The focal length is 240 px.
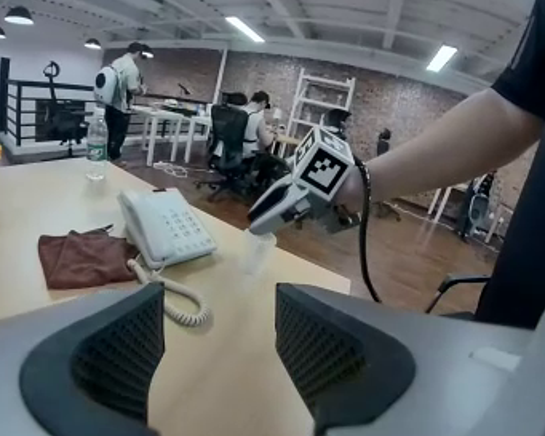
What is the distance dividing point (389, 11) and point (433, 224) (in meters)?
3.60

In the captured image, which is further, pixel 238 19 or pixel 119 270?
pixel 238 19

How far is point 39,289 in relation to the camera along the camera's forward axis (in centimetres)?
26.3

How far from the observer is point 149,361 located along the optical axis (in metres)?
0.08

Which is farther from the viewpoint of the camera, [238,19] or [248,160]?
[238,19]

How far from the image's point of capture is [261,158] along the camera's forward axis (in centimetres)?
268.6

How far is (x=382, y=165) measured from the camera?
360mm

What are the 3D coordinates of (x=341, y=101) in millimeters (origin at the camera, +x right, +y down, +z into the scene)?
(1378, -2144, 4278)

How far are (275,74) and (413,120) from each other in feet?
9.09

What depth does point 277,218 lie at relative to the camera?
391mm

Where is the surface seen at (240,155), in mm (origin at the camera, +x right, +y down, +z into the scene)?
(-339, -684, 2579)

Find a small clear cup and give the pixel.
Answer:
(256, 251)

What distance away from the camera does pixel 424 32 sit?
2.93 m

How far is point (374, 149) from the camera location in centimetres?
438.4

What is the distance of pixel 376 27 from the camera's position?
9.119 ft

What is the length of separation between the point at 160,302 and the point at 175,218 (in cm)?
45.2

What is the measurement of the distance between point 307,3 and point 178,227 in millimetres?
4227

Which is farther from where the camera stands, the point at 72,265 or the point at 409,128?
the point at 409,128
